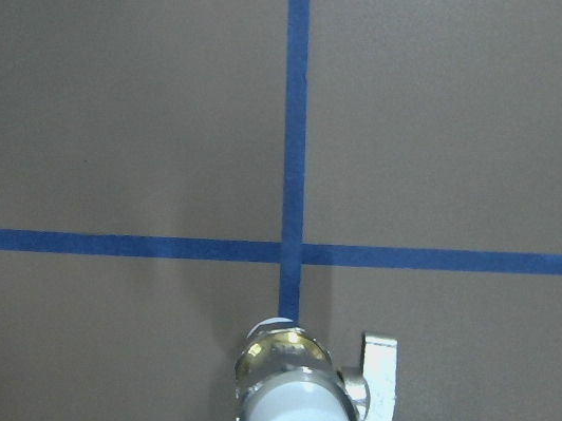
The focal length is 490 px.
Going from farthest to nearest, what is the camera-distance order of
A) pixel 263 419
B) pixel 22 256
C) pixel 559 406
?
1. pixel 559 406
2. pixel 22 256
3. pixel 263 419

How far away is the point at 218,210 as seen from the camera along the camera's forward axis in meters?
0.248

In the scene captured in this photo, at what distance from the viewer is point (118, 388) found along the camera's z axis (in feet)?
0.821

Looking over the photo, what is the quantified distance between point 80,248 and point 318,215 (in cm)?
12.1

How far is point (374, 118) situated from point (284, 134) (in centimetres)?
4.7

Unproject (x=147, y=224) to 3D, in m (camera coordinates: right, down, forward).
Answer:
(-0.068, 0.007, 0.247)

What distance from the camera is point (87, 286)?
24.6 cm

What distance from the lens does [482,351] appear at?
0.853ft

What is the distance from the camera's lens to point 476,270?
258mm

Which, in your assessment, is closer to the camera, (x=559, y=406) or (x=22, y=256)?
(x=22, y=256)

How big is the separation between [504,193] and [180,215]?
0.547ft

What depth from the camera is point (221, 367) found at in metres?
0.253

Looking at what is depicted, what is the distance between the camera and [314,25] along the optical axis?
246 millimetres

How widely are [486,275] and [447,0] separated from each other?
0.143 meters

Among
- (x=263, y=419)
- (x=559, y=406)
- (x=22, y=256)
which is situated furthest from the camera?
(x=559, y=406)

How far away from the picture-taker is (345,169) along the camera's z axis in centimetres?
25.1

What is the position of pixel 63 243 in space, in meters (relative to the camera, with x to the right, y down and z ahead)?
(-0.109, 0.016, 0.244)

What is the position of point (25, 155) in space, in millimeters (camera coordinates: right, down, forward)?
(-128, -27, 241)

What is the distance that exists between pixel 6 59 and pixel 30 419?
182mm

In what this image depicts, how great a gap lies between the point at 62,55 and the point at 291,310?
173 mm

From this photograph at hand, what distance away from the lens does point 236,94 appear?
245 millimetres

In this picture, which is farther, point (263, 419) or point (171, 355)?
point (171, 355)
